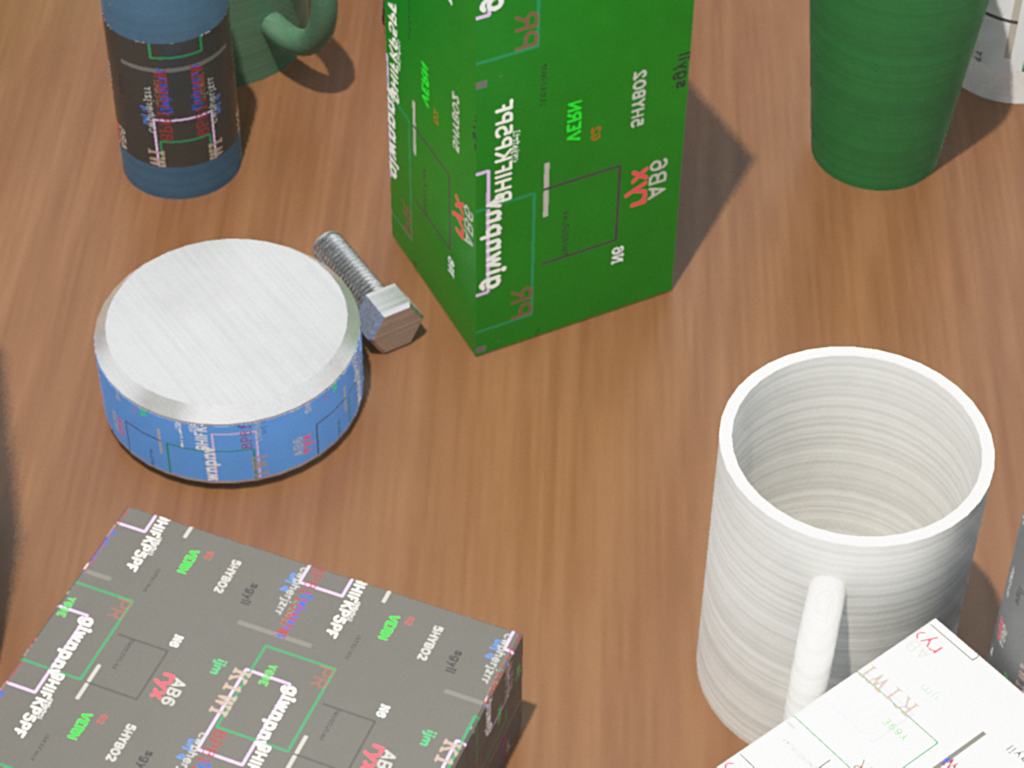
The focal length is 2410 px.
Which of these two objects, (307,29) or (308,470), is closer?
(308,470)

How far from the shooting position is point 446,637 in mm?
671

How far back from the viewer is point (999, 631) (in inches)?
24.67

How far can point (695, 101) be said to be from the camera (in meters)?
0.908

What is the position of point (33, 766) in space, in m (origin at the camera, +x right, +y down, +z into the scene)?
(-0.126, 0.101, 0.638)

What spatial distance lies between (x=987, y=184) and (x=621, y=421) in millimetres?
182

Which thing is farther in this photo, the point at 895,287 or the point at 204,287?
the point at 895,287

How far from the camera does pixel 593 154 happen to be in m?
0.771

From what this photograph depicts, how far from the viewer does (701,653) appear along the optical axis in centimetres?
70.7

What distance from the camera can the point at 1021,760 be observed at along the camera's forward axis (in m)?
0.600

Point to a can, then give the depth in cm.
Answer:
[230, 360], 75.8 cm

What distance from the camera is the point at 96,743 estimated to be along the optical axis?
0.644m

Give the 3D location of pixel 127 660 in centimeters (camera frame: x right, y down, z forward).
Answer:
(-10.6, 7.6, 66.4)

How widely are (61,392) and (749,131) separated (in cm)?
27.4

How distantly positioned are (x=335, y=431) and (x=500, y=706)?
137 mm

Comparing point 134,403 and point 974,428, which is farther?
point 134,403

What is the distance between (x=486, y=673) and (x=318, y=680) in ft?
0.151

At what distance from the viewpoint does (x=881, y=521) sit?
0.717 metres
